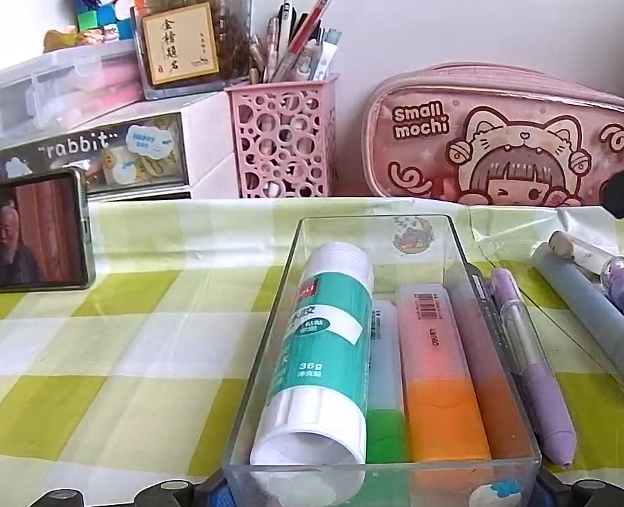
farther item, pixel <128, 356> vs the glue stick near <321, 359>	Pixel <128, 356>.
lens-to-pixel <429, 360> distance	178 millimetres.
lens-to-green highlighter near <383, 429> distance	146 millimetres.
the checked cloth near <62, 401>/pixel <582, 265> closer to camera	The checked cloth near <62, 401>.
